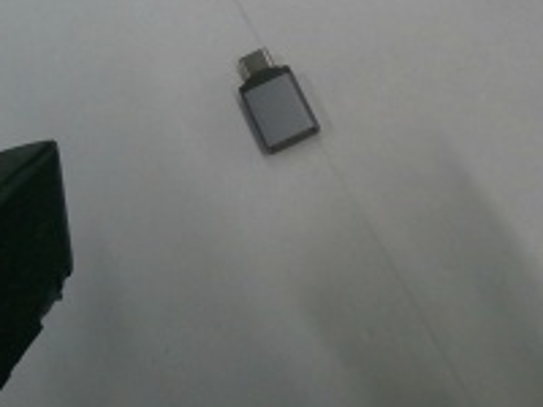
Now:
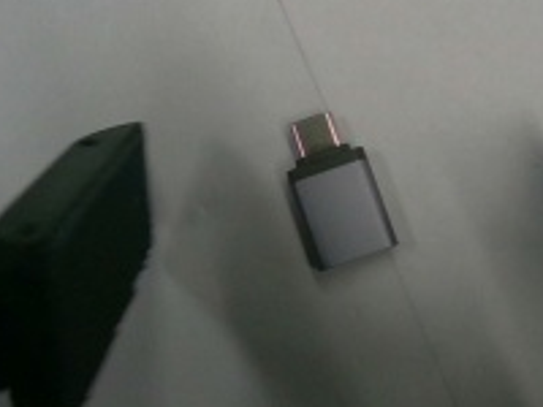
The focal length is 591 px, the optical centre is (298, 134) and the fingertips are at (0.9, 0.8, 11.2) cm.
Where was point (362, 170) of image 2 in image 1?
[288, 80]
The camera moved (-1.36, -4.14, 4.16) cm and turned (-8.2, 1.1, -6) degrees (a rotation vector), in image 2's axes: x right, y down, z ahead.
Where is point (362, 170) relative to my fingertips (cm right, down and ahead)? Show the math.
Same point in image 1: (288, 80)
Lens distortion: small
With the camera's turn undone = (288, 80) rotated by (8.2, -1.1, 6) degrees = (287, -8)
Disparity in y = -8 − 170 = -178 px
Pixels from centre = -8 − 134 = -142 px
Depth = (focal length × move down − pixels from centre × move ahead) / disparity = (591 × (-4.14) − (-142) × 4.16) / (-178) = (-2446.74 − (-590.72)) / (-178) = -1856.02 / (-178) = 10.4 cm
Right of the camera = (x − centre x) × depth / focal length = (362 − 298) × 10.4 / 591 = 1.1 cm
Down from the camera = (y − centre y) × depth / focal length = (170 − 134) × 10.4 / 591 = 0.6 cm
From the fingertips = (right, down, depth) − fingertips = (1.1, 0.6, 10.4) − (0.9, 0.8, 11.2) = (0.2, -0.2, -0.8) cm
If I closed now, would that point be between the fingertips? yes
